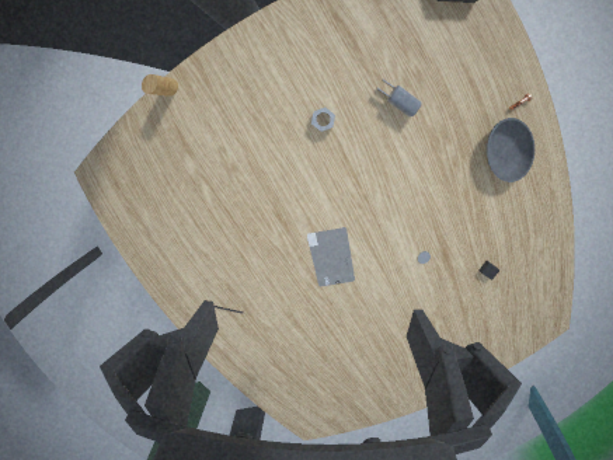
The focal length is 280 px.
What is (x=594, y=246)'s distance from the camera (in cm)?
104.1

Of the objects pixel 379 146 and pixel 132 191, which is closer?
pixel 379 146

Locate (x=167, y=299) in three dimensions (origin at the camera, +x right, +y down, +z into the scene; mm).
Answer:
(-246, 123, 436)

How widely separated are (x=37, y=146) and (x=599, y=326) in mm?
4359

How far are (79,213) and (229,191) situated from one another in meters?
1.439

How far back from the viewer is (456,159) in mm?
318

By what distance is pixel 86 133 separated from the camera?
101.6 cm

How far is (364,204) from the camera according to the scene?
0.350 metres

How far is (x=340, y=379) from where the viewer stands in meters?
0.481

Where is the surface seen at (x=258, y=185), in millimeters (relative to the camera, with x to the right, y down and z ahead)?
(-62, -57, 351)

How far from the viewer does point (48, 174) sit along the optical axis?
3.642ft

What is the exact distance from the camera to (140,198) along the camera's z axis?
36.9cm

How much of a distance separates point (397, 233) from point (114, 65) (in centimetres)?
136.8

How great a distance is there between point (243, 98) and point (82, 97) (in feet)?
4.343

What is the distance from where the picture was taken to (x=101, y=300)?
140.4 cm

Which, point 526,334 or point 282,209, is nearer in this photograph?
point 282,209

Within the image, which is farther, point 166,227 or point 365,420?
point 365,420
